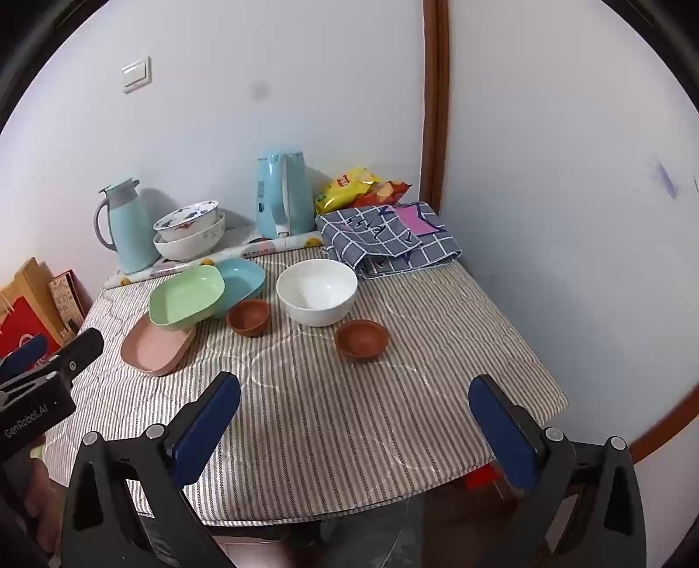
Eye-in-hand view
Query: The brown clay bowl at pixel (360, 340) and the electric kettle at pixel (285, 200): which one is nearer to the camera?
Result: the brown clay bowl
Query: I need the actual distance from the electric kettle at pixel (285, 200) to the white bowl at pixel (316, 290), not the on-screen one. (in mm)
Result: 227 millimetres
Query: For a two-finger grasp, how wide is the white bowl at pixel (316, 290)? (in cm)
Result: 11.7 centimetres
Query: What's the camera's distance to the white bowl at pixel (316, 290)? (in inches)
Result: 17.3 inches
